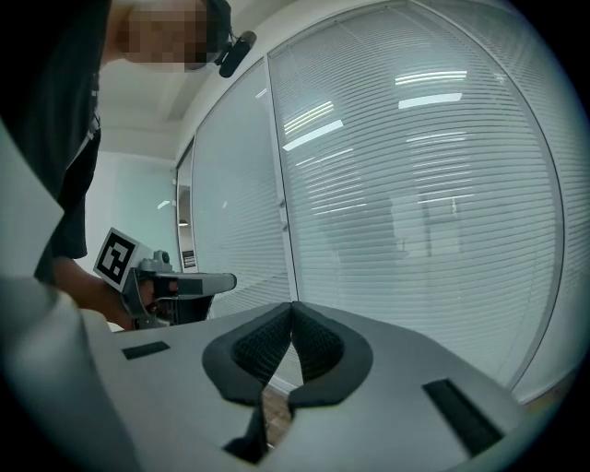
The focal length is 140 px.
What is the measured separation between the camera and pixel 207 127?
3.290ft

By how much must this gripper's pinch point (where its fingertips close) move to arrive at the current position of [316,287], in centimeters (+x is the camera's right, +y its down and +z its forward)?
(9.2, 15.0, 40.3)

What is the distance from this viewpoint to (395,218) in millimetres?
352

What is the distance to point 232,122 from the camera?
0.762m

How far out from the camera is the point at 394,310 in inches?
14.19

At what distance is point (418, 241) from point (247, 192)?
0.737 metres

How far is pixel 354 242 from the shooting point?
426 millimetres

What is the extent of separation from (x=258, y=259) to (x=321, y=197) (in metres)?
0.415

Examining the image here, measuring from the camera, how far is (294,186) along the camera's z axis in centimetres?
53.2

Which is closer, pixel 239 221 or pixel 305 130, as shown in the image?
pixel 305 130

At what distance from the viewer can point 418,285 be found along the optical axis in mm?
319

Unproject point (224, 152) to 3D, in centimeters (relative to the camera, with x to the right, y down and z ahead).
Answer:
(-47.5, -55.6, 81.0)

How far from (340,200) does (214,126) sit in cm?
126.0

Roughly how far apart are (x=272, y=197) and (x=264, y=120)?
0.442 m

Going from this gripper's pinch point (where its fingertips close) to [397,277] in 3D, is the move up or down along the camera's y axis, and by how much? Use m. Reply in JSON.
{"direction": "down", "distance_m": 0.079}

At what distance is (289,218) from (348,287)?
339 millimetres

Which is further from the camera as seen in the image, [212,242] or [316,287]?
[212,242]

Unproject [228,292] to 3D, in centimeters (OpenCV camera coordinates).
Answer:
(-45.9, 40.6, 87.2)

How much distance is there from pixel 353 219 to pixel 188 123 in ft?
8.391

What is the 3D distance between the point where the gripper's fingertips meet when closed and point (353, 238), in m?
0.378

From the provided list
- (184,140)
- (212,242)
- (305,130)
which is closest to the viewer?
(305,130)

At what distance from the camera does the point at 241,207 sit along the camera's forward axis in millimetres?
720

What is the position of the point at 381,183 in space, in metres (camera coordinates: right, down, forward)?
(0.261, -0.151, 0.366)

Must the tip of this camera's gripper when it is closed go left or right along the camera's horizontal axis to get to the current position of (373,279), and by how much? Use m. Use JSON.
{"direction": "right", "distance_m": 0.260}

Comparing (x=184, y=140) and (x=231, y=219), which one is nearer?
(x=231, y=219)

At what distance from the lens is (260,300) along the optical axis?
2.260 ft

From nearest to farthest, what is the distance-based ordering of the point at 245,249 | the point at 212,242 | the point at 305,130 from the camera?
the point at 305,130, the point at 245,249, the point at 212,242
